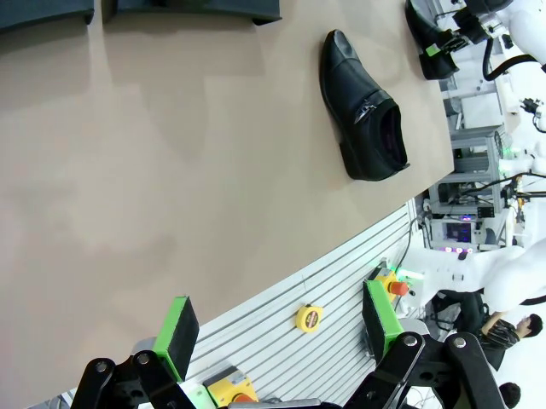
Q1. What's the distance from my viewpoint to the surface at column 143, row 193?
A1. ~0.319 meters.

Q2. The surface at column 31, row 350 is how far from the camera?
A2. ~0.229 meters.

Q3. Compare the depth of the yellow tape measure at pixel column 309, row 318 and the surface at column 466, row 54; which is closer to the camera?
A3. The yellow tape measure at pixel column 309, row 318.

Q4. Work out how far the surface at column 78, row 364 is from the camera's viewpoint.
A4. ~0.263 meters.

